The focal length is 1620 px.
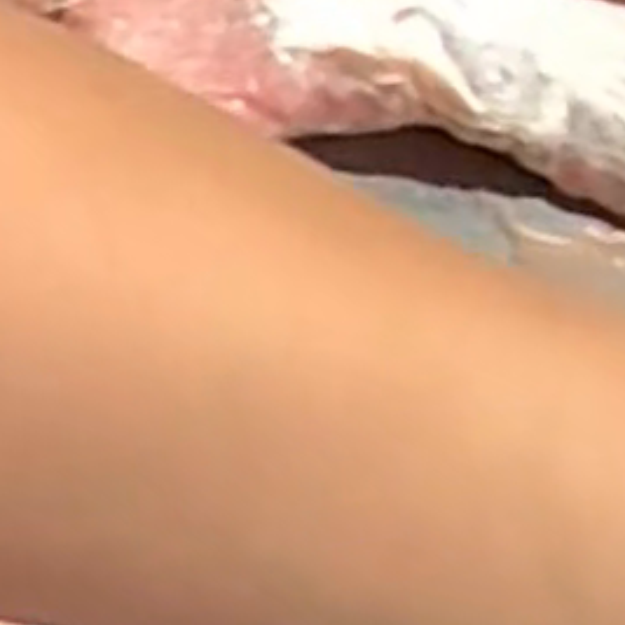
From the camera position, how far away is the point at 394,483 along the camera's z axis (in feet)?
0.756

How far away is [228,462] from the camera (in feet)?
0.744

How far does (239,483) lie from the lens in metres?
0.228

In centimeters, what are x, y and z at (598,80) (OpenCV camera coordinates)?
(11.6, -9.4, 66.5)

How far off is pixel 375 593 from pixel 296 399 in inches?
1.21

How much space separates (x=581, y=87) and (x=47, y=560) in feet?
1.542

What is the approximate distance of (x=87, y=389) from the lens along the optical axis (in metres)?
0.221

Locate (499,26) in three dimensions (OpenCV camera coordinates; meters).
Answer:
(0.078, -0.119, 0.675)

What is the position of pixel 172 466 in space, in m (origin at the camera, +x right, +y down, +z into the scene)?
(-0.020, 0.021, 0.226)

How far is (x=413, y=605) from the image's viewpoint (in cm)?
23.5

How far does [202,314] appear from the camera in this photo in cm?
22.2

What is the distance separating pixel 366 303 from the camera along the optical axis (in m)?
0.232

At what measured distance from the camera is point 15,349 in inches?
8.59

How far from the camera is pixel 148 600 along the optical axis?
0.243 m
